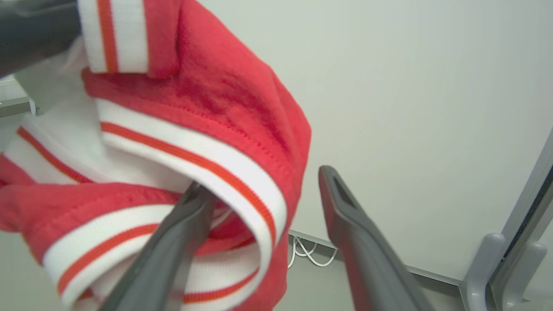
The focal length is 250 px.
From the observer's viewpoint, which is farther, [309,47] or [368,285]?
[309,47]

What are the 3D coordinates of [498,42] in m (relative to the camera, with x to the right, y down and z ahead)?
(0.391, -0.198, 0.434)

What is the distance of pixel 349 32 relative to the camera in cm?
51.9

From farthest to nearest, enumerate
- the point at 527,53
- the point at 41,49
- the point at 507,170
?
1. the point at 507,170
2. the point at 527,53
3. the point at 41,49

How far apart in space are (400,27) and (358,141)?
244mm

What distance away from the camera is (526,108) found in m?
0.451

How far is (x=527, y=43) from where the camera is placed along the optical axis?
418 mm

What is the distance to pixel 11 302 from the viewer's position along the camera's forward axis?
58.0cm

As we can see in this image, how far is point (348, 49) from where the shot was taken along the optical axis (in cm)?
53.2

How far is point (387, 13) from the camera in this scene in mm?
483

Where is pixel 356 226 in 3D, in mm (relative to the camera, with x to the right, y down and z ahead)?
(24, 21, 75)

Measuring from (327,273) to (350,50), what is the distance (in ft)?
1.958

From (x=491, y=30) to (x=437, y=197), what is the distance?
1.127 feet

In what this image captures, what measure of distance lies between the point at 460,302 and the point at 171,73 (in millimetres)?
881

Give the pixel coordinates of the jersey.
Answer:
(190,104)

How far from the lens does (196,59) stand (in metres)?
0.076

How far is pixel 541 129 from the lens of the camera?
453 mm

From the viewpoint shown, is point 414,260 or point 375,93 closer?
point 375,93
